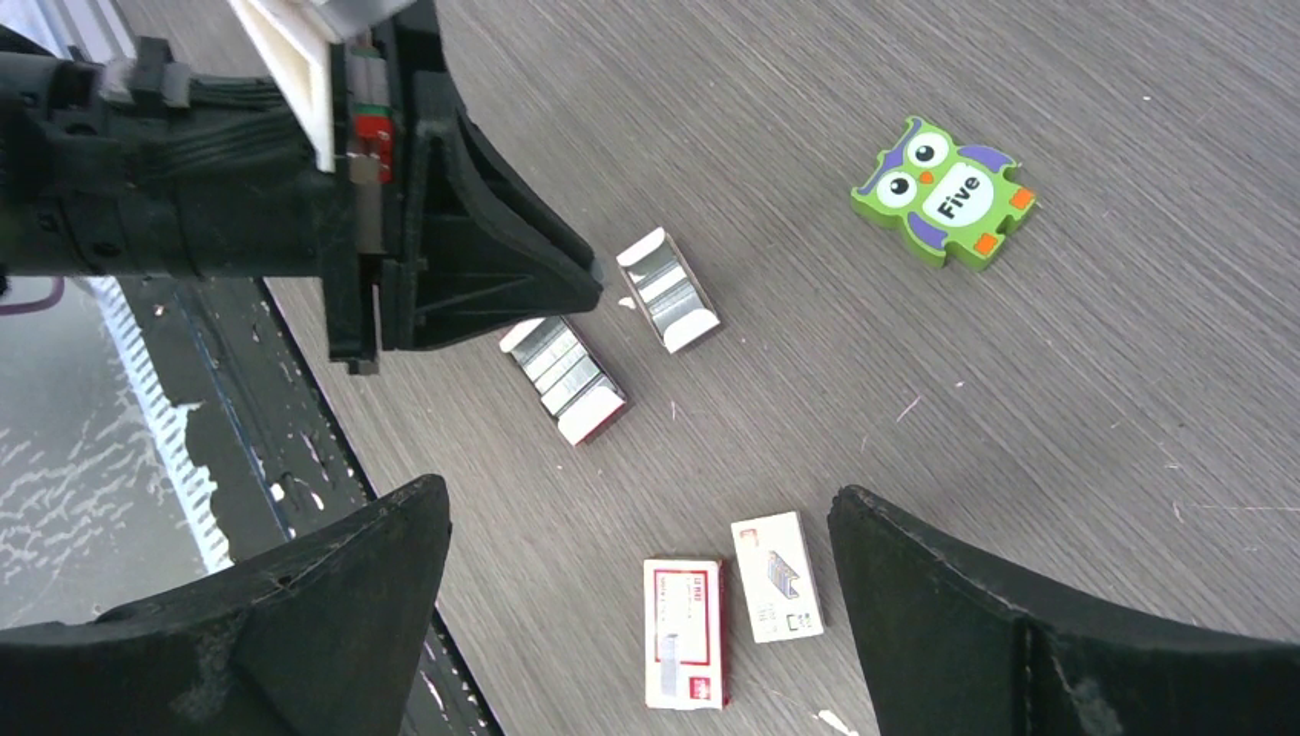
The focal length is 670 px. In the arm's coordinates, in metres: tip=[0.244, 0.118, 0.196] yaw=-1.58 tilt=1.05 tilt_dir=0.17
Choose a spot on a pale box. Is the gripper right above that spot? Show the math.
Pale box: at (773, 566)
Where the gripper would land: (744, 465)
Error right in the picture ≈ 0.014 m
Error up in the picture ≈ -0.047 m
Picture right, in the arm's axes = (cos(yaw), sin(yaw)) = (cos(-1.58), sin(-1.58)) = (-0.009, -1.000)
Picture up, in the arm's axes = (-sin(yaw), cos(yaw)) = (1.000, -0.009)
Move = error right × picture right + error up × picture up = 0.014 × (-0.009, -1.000) + (-0.047) × (1.000, -0.009) = (-0.047, -0.014) m
New position = tip + move = (0.244, 0.118) + (-0.047, -0.014) = (0.197, 0.104) m
Length of the move = √((-0.047)² + (-0.014)²) = 0.049 m
Lined up (within 0.02 m)? 0.049 ≥ 0.02, so no
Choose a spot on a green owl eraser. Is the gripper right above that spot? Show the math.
Green owl eraser: at (940, 192)
Where the gripper would land: (744, 465)
Error right in the picture ≈ 0.096 m
Error up in the picture ≈ 0.123 m
Picture right, in the arm's axes = (cos(yaw), sin(yaw)) = (cos(-1.58), sin(-1.58)) = (-0.009, -1.000)
Picture up, in the arm's axes = (-sin(yaw), cos(yaw)) = (1.000, -0.009)
Move = error right × picture right + error up × picture up = 0.096 × (-0.009, -1.000) + 0.123 × (1.000, -0.009) = (0.122, -0.097) m
New position = tip + move = (0.244, 0.118) + (0.122, -0.097) = (0.366, 0.021) m
Length of the move = √(0.122² + (-0.097)²) = 0.156 m
Lined up (within 0.02 m)? 0.156 ≥ 0.02, so no
